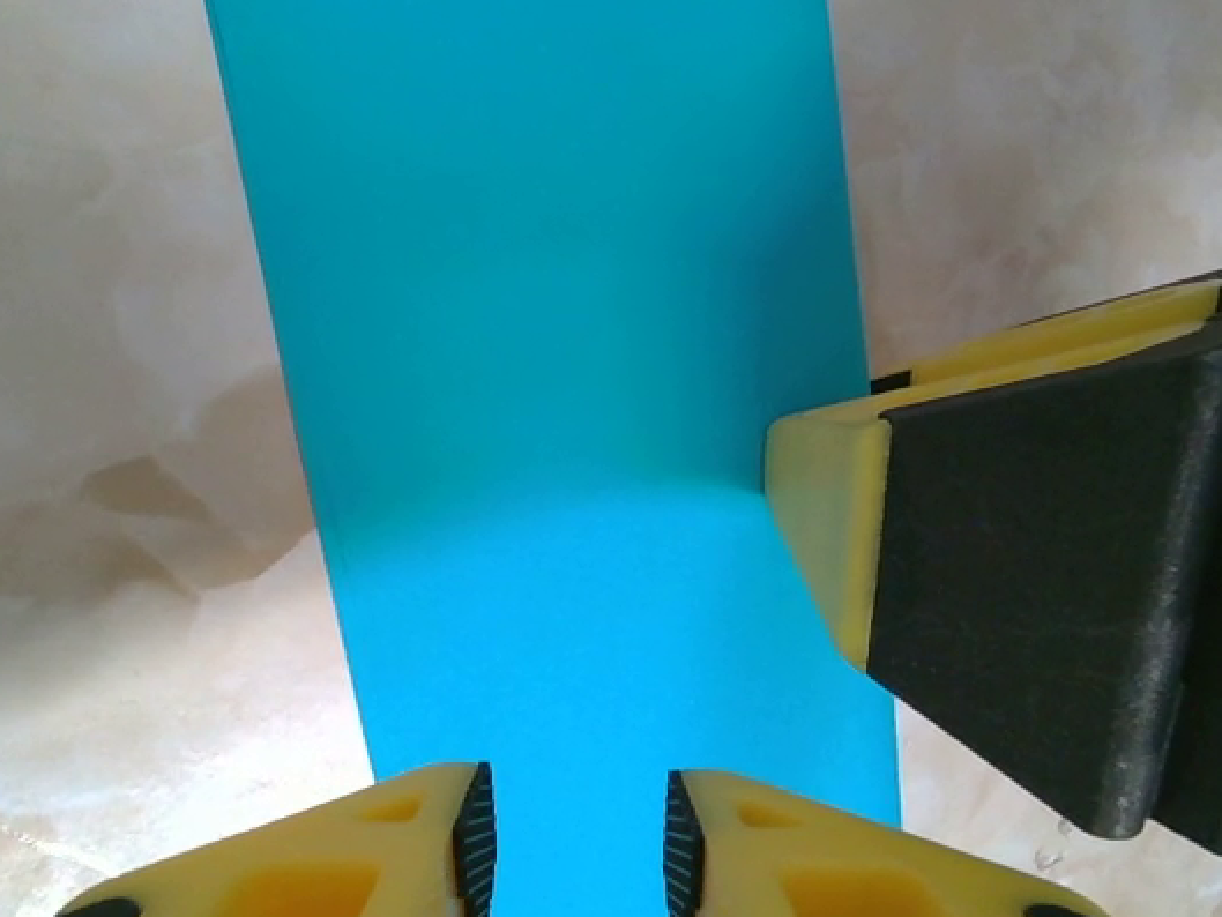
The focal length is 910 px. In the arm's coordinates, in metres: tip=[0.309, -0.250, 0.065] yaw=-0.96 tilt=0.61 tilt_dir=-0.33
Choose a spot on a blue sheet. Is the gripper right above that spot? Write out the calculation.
Blue sheet: at (546, 172)
Going straight down, the gripper lands at: (415, 669)
Offset right in the image ≈ 0.021 m
Offset up in the image ≈ 0.076 m
Image right, in the arm's axes = (cos(yaw), sin(yaw)) = (cos(-0.96), sin(-0.96)) = (0.574, -0.819)
Image up, in the arm's axes = (-sin(yaw), cos(yaw)) = (0.819, 0.574)
Move = offset right * image right + offset up * image up = 0.021 * (0.574, -0.819) + 0.076 * (0.819, 0.574) = (0.074, 0.026) m
Goal = tip + move = (0.309, -0.250) + (0.074, 0.026) = (0.383, -0.224) m
Length of the move = sqrt(0.074^2 + 0.026^2) = 0.078 m
Lined up (within 0.02 m)? 0.078 >= 0.02, so no
